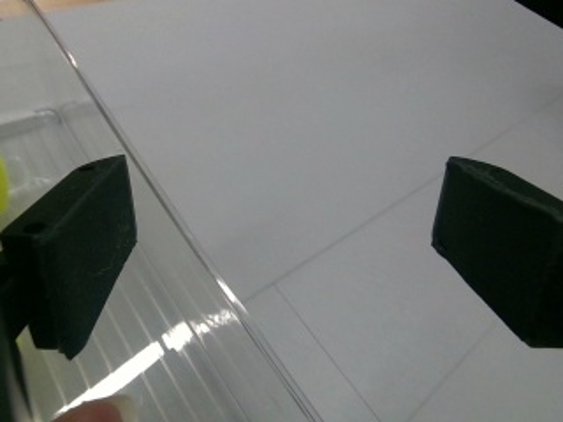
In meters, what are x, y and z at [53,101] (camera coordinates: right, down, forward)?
(-0.157, -0.076, 0.253)

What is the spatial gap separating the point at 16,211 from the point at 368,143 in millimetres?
239

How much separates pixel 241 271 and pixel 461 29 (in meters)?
0.420

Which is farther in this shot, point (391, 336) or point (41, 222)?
point (391, 336)

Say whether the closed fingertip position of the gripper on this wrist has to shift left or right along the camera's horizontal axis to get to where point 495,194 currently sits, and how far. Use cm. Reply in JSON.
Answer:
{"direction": "right", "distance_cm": 4.7}

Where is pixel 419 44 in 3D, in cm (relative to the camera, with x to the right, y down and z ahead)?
(14.5, -17.6, 41.0)

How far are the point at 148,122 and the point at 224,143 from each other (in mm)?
54

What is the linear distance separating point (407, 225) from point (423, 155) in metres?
0.075

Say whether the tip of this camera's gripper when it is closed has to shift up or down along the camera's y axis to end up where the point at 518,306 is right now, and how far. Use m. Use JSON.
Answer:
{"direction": "down", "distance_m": 0.024}

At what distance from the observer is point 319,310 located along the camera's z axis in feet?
0.687

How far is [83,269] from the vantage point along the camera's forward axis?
75 millimetres

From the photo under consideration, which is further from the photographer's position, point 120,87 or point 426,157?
point 426,157

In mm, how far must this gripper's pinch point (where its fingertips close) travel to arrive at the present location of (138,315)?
117

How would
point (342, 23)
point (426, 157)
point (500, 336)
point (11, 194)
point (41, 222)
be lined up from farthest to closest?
point (342, 23) > point (426, 157) > point (500, 336) > point (11, 194) > point (41, 222)

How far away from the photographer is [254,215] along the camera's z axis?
0.770 ft

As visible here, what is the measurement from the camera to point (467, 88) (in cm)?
38.1

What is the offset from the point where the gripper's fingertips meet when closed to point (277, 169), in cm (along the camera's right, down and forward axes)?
(-0.2, -2.4, 15.3)

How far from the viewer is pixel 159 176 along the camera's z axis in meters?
0.235

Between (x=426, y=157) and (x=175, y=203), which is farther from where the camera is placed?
(x=426, y=157)

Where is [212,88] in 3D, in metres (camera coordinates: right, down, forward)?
(-0.054, -0.095, 0.294)

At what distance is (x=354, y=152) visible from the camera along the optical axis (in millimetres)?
290

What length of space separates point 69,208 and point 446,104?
35.5 centimetres

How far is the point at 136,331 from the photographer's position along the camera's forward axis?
179 millimetres

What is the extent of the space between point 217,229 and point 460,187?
0.154m

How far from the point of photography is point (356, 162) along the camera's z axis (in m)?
0.283

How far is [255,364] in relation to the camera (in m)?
0.185

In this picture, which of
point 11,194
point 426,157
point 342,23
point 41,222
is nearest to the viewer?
point 41,222
